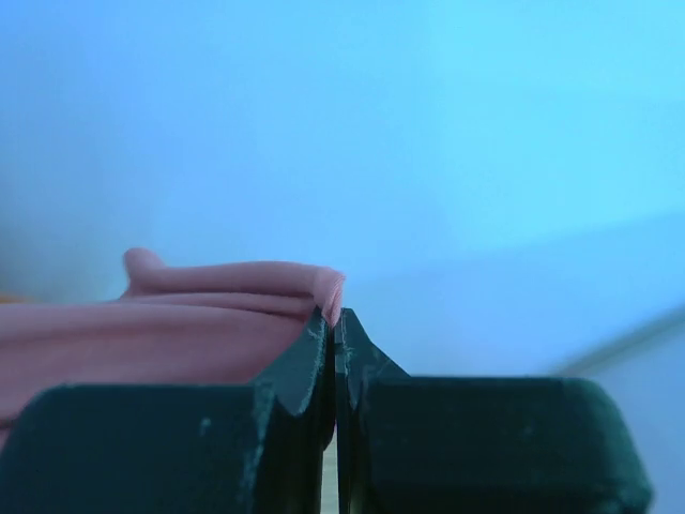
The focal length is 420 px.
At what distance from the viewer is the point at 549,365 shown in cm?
87.7

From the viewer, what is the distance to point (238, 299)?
180mm

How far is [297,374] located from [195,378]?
4.49 inches

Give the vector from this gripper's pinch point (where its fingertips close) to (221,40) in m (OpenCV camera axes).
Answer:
(-0.083, -0.172, 0.143)

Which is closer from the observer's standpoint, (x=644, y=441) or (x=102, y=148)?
(x=102, y=148)

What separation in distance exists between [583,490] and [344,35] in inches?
12.87

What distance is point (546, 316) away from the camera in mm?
702

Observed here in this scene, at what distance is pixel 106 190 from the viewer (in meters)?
0.38

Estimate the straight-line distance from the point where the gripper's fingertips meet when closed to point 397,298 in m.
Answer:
0.44

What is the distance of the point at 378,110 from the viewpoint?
1.163ft

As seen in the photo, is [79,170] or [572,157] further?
[572,157]

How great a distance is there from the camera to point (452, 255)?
0.52m

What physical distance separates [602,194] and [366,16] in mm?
366

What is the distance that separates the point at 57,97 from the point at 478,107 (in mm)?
336

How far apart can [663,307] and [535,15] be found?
0.70 m

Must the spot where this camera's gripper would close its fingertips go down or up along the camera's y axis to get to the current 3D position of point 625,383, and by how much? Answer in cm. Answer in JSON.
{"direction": "down", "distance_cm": 23.8}

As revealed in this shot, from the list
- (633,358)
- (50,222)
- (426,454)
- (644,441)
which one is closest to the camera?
(426,454)

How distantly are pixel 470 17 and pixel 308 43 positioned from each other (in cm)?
12.1

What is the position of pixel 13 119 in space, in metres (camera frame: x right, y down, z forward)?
(-0.249, -0.106, 0.313)

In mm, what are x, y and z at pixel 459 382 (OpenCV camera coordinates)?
(10, 10, 35)

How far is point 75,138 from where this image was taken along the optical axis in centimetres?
33.2

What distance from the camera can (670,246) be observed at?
60.1 centimetres

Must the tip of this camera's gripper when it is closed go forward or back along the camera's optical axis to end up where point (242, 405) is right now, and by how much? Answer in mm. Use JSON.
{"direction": "back", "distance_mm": 117}

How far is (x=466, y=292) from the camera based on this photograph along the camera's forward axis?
0.60 metres

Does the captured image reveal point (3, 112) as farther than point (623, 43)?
No

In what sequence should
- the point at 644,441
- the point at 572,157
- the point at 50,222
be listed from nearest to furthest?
the point at 50,222 → the point at 572,157 → the point at 644,441

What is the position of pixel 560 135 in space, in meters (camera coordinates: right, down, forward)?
(0.216, -0.123, 0.415)
